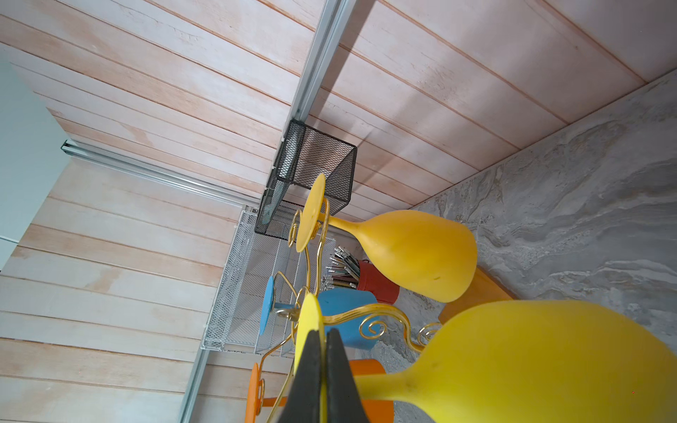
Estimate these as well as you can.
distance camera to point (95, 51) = 42 cm
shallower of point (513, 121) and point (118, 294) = Point (513, 121)
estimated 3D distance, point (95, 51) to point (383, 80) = 51 cm
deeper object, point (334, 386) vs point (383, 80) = Point (383, 80)
